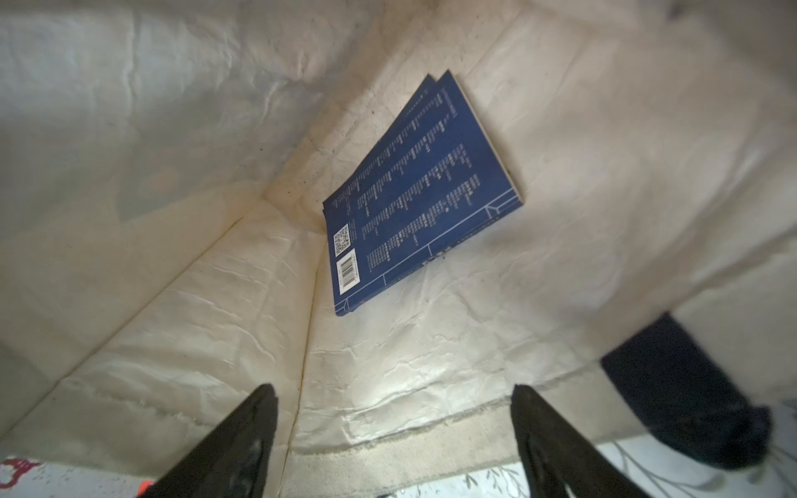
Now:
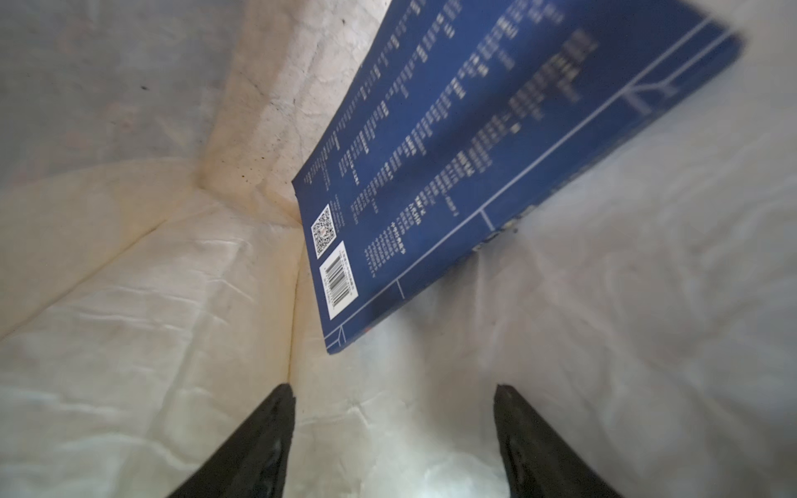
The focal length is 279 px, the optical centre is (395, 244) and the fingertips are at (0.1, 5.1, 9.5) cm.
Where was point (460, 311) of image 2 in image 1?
[413, 295]
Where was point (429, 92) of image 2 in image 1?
[413, 177]
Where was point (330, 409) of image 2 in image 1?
[334, 347]
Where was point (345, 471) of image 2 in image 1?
[340, 379]
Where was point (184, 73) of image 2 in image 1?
[282, 142]
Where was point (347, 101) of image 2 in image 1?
[368, 160]
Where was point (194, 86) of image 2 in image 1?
[283, 147]
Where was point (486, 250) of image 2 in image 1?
[430, 264]
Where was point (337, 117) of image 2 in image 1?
[360, 170]
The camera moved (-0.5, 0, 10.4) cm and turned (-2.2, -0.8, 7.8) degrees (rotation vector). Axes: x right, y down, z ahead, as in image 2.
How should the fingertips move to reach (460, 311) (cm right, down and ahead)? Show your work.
Match in image 1: (413, 295)
Lens distortion: small
With the camera's turn undone = (413, 295) rotated by (2.2, 0.8, -7.8) degrees = (423, 281)
Shift in x = 423 − 460 = -37 px
Pixels from centre = 423 − 395 = 28 px
Depth = (focal length × move right − pixels from centre × move ahead) ÷ shift = (279 × (-0.5) − 28 × 10.4) ÷ (-37) = (-139.5 − 291.2) ÷ (-37) = -430.7 ÷ (-37) = 11.6 cm
Right of the camera ≈ 2.7 cm
Down from the camera ≈ 2.6 cm
From the fingertips = (right, down, depth) − fingertips = (2.7, 2.6, 11.6) − (0.1, 5.1, 9.5) = (2.6, -2.5, 2.1) cm
Would the fingertips close on that exact spot? no
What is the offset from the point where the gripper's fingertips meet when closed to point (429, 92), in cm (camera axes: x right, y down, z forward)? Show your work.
Match in image 1: (413, 177)
Lens distortion: small
With the camera's turn undone = (413, 177) rotated by (2.2, 0.8, -7.8) degrees = (407, 163)
Shift in y = 163 − 92 = 71 px
Pixels from centre = 163 − 244 = -81 px
Depth = (focal length × move down − pixels from centre × move ahead) ÷ shift = (279 × 0 − (-81) × 10.4) ÷ 71 = (0 − (-842.4)) ÷ 71 = 842.4 ÷ 71 = 11.9 cm
Right of the camera ≈ 1.5 cm
Down from the camera ≈ -6.0 cm
From the fingertips = (right, down, depth) − fingertips = (1.5, -6.0, 11.9) − (0.1, 5.1, 9.5) = (1.4, -11.1, 2.4) cm
Would the fingertips close on that exact spot? no
